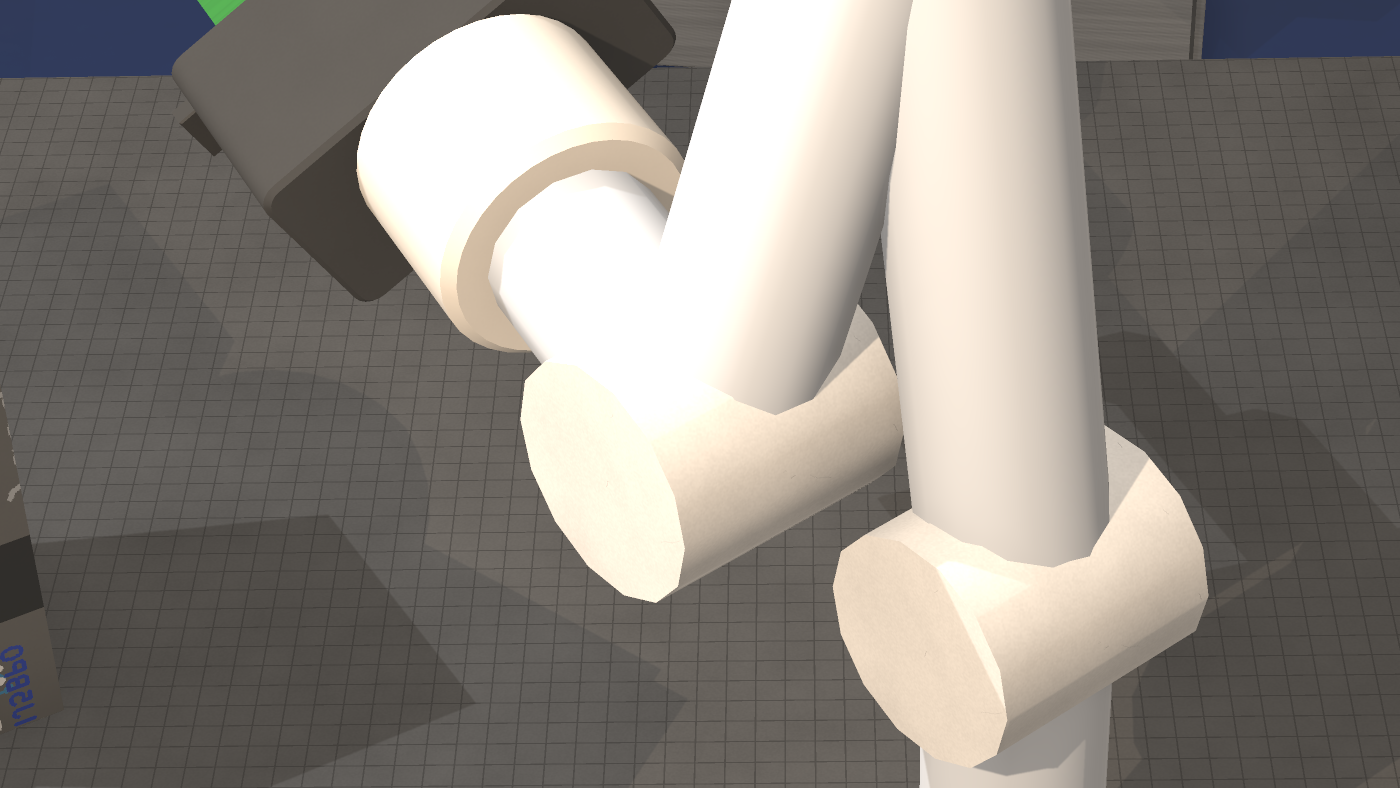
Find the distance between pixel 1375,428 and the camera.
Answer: 112.2 centimeters
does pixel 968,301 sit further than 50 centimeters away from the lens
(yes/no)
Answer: yes
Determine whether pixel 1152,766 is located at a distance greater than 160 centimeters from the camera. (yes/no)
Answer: no
